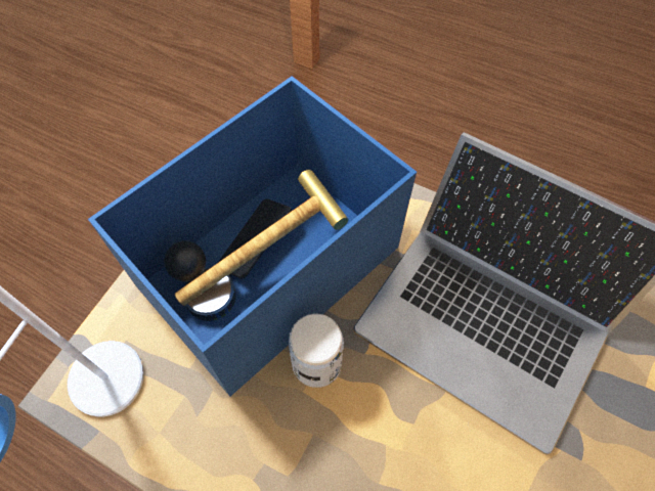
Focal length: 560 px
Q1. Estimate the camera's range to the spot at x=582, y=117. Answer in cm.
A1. 229.0 cm.

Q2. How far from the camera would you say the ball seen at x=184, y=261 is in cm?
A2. 85.4 cm.

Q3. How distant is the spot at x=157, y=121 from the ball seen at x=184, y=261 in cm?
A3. 160.7 cm.

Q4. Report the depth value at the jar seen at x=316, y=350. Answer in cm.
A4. 76.1 cm.

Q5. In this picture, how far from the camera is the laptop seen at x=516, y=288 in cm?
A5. 92.9 cm.

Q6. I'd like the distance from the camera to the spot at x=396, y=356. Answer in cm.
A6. 87.2 cm.

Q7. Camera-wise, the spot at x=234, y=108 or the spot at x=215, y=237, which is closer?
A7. The spot at x=215, y=237.

